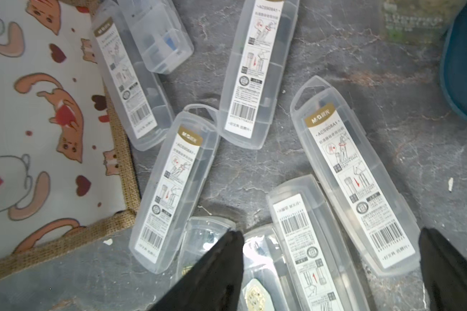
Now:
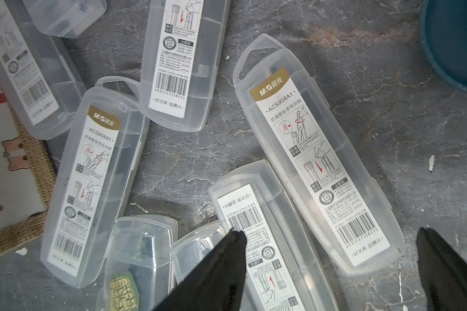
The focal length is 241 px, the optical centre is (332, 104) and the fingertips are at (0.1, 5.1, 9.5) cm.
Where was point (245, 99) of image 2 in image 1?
[299, 125]
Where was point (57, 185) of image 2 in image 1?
[149, 187]
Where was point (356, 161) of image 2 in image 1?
[387, 179]
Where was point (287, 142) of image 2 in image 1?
[331, 160]
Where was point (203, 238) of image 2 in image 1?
[257, 238]
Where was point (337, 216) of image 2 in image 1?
[371, 224]
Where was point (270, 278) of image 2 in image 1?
[313, 274]
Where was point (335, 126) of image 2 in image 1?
[370, 149]
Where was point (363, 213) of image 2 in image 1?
[393, 222]
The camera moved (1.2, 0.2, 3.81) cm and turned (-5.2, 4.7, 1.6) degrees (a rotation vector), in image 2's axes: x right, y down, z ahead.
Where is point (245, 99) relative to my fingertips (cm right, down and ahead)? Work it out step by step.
Same point in image 1: (299, 125)
Lens distortion: small
Without the rotation = (299, 125) rotated by (5.2, -4.7, -1.6) degrees = (279, 104)
Shift in x = 279 - 245 = 34 px
Pixels from centre = 279 - 332 = -53 px
Depth = (focal length * move right - pixels from centre * move ahead) / shift = (241 * 1.2 - (-53) * 3.81) / 34 = (289.2 - (-201.93)) / 34 = 491.13 / 34 = 14.4 cm
Right of the camera = (x - centre x) * depth / focal length = (245 - 332) * 14.4 / 241 = -5.2 cm
Down from the camera = (y - centre y) * depth / focal length = (99 - 104) * 14.4 / 241 = -0.3 cm
Offset = (right, down, depth) - fingertips = (-5.2, -0.3, 14.4) - (0.1, 5.1, 9.5) = (-5.3, -5.4, 4.9) cm
Between the fingers? no
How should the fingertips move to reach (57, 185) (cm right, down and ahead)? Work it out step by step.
Same point in image 1: (149, 187)
Lens distortion: small
Without the rotation = (149, 187) rotated by (5.2, -4.7, -1.6) degrees = (124, 173)
Shift in x = 124 - 57 = 67 px
Pixels from centre = 124 - 332 = -208 px
Depth = (focal length * move right - pixels from centre * move ahead) / shift = (241 * 1.2 - (-208) * 3.81) / 67 = (289.2 - (-792.48)) / 67 = 1081.68 / 67 = 16.1 cm
Right of the camera ~ -18.4 cm
Down from the camera ~ 5.1 cm
Offset = (right, down, depth) - fingertips = (-18.4, 5.1, 16.1) - (0.1, 5.1, 9.5) = (-18.5, 0.0, 6.6) cm
Between the fingers? no
